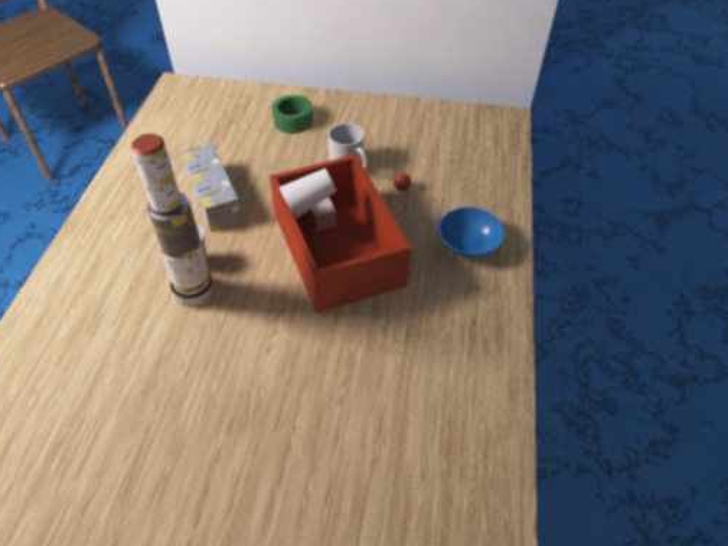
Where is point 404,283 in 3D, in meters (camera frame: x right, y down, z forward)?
(0.083, 0.020, 1.277)

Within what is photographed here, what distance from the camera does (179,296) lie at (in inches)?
48.23

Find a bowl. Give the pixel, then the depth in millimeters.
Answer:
[470, 231], 1385 millimeters

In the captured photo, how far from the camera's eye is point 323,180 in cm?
126.3

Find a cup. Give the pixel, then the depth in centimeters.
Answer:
(307, 192), 126.0 centimeters

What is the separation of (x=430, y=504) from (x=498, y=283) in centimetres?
49.2

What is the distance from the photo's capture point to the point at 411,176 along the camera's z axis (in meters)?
1.507

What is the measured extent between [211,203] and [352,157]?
1.067 feet

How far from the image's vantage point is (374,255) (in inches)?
46.56

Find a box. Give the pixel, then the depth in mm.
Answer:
(212, 186), 1369 mm

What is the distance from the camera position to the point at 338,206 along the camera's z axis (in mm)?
1434

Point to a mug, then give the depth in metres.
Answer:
(346, 137), 1.521 metres

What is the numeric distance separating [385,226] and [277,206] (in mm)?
246

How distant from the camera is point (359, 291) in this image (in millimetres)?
1241

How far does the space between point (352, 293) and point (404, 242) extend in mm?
145

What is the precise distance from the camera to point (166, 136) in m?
1.600

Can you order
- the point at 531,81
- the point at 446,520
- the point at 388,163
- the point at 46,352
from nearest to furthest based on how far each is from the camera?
the point at 446,520, the point at 46,352, the point at 388,163, the point at 531,81

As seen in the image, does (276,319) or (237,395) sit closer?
(237,395)

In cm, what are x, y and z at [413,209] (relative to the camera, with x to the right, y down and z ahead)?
(11.3, -14.7, 143.4)

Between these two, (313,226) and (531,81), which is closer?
(313,226)

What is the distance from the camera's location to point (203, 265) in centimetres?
120.0
